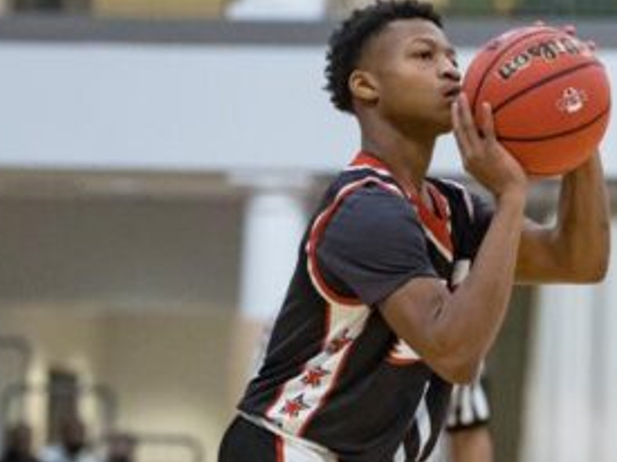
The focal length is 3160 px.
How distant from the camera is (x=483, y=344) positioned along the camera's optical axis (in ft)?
18.6

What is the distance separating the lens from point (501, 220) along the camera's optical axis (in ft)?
18.9

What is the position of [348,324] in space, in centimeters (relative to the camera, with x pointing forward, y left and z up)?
(592, -8, -17)

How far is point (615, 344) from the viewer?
70.3 feet

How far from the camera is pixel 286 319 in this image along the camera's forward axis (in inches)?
236

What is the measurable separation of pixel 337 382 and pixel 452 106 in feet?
1.85

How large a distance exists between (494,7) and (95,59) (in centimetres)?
320

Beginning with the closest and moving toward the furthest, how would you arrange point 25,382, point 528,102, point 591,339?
1. point 528,102
2. point 591,339
3. point 25,382

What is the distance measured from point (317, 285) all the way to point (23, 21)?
658 inches

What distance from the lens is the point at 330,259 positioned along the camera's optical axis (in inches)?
231

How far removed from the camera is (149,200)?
2581 centimetres

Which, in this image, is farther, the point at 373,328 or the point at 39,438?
the point at 39,438

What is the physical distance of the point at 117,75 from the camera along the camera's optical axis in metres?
22.3

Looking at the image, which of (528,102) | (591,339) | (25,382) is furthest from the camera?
(25,382)

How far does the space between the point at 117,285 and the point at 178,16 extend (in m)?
3.48

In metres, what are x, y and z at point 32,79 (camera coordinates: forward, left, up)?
(22.39, 1.95, 1.07)

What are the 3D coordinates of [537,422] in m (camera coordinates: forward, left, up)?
(21.44, -1.55, -1.30)

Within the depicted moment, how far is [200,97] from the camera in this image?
22.1 m

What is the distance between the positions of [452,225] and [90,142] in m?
16.2

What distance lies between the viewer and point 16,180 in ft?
78.0

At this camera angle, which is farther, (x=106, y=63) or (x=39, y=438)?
(x=39, y=438)

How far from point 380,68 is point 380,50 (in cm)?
3

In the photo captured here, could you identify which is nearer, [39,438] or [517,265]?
[517,265]
